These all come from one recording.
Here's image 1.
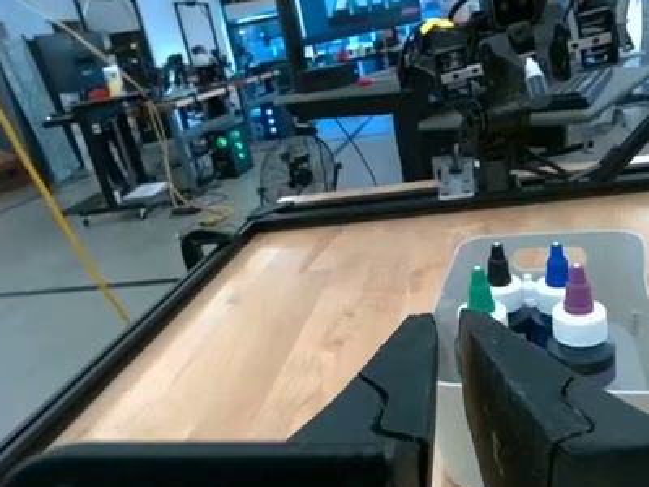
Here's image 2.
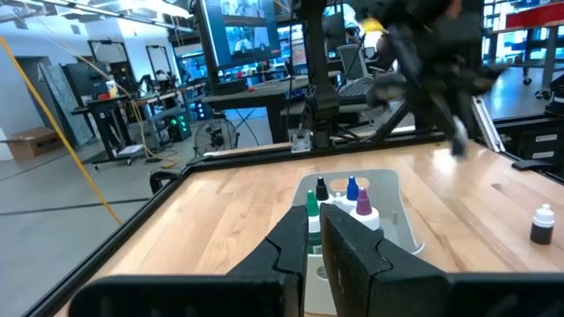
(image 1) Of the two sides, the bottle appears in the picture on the right.
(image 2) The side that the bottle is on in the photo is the right.
